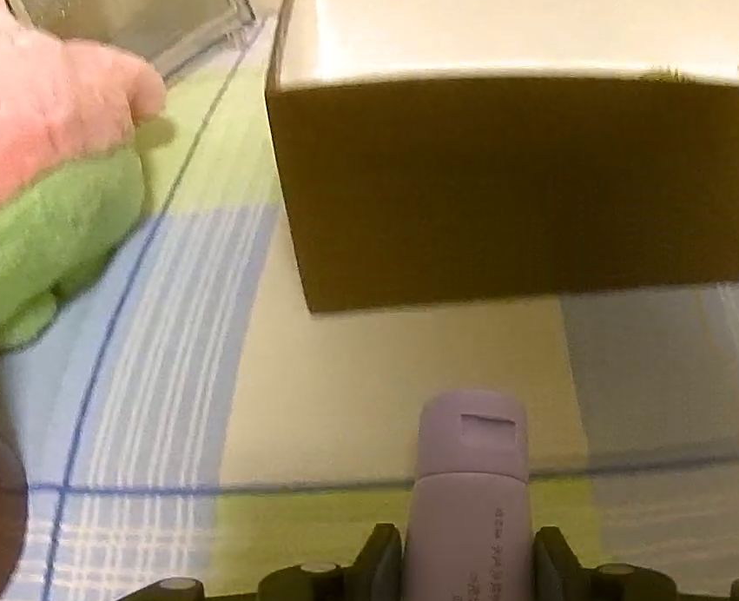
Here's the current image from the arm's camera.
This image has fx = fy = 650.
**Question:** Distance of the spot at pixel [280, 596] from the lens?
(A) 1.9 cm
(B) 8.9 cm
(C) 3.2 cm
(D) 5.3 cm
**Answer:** B

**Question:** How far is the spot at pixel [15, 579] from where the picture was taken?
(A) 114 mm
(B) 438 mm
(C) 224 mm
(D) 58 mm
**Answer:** C

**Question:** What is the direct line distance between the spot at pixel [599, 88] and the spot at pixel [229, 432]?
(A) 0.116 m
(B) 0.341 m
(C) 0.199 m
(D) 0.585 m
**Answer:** C

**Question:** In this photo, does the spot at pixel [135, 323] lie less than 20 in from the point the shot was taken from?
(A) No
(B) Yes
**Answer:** B

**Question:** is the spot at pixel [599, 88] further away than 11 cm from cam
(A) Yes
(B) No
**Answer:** A

